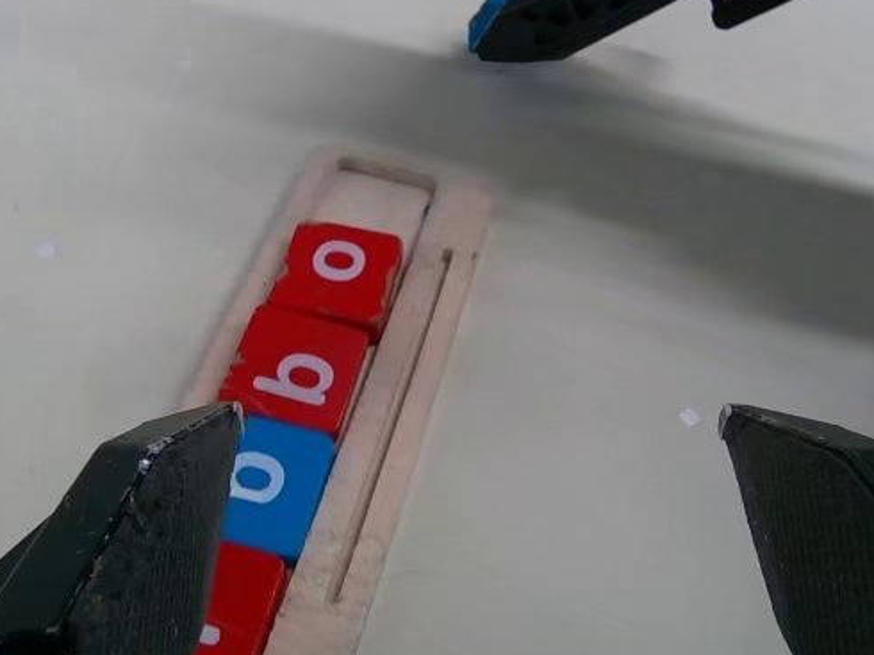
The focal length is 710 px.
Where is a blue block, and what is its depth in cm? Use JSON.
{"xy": [282, 468], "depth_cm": 15.9}
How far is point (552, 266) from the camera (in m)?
0.20
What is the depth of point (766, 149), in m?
0.23
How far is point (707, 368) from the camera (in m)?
0.19
